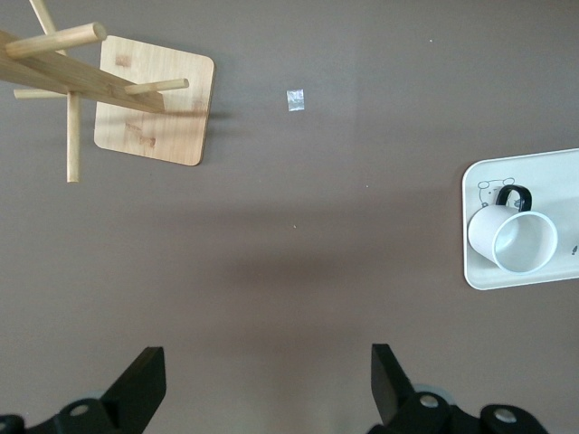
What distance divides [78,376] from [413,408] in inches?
27.31

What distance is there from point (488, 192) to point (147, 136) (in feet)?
1.781

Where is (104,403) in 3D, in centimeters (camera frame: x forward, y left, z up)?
(11.1, 6.0, -5.9)

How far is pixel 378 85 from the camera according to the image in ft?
1.719

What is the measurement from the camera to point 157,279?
580 millimetres

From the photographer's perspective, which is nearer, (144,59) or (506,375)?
(144,59)

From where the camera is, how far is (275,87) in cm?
52.1

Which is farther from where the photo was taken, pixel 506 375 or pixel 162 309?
pixel 506 375

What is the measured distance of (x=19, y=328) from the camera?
1.941 ft

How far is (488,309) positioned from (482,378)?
0.136 m

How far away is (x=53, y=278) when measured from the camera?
22.64 inches

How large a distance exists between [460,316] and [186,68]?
0.600 metres

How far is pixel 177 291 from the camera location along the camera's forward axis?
0.585 metres

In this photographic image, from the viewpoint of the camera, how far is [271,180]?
55.0 cm

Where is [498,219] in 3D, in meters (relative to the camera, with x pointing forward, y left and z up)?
(0.510, -0.303, 0.002)

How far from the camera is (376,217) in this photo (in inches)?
22.33

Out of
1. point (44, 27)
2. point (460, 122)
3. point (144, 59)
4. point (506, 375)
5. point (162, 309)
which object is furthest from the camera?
point (506, 375)

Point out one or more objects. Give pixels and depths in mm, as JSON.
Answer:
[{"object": "cup", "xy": [510, 237], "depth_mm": 580}]
